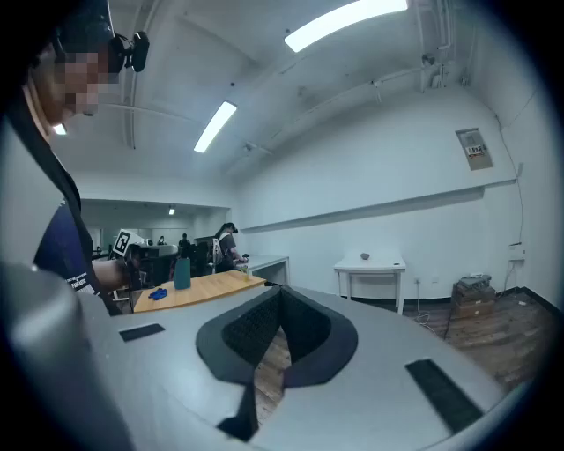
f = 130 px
Point <294, 141> vs point <253, 222>, which is nearer the lens?
Answer:
Point <294, 141> is the nearer one.
Looking at this photo, is point <243, 119> or point <378, 181> farther from where the picture was taken?
Answer:
I'd go with point <243, 119>.
Point <278, 157> vs point <234, 128>, which is nearer the lens?
Answer:
Point <234, 128> is the nearer one.
please estimate depth for point <306, 159>
Answer:
I'd estimate 2.38 m.
